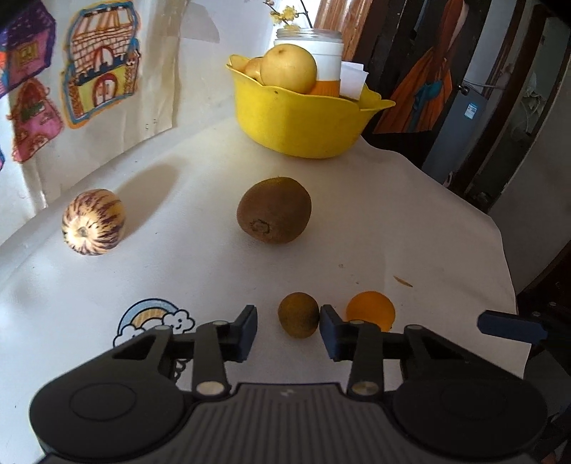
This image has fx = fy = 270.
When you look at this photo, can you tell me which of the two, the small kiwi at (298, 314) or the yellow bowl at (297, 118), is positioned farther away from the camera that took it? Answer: the yellow bowl
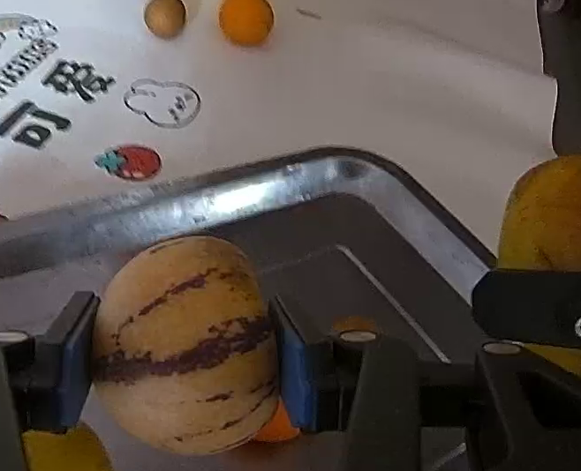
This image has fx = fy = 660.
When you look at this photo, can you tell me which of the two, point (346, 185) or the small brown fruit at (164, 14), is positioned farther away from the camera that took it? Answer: the small brown fruit at (164, 14)
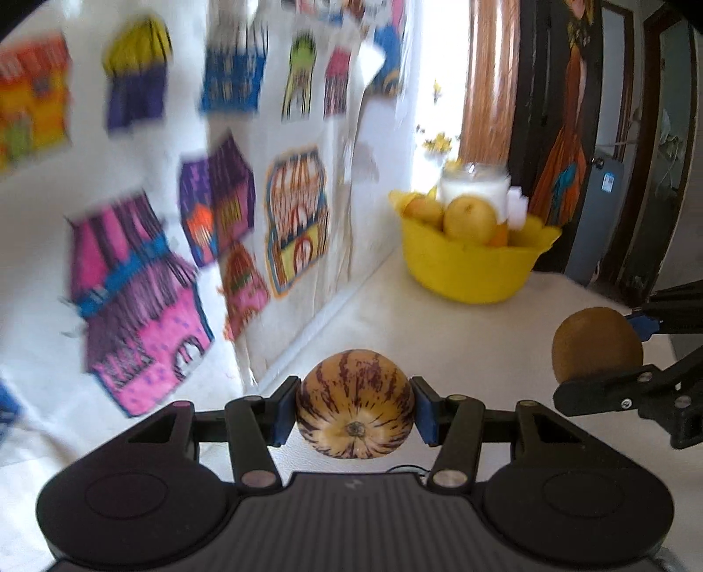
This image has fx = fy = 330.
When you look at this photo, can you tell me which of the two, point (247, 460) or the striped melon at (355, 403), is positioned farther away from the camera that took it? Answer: the striped melon at (355, 403)
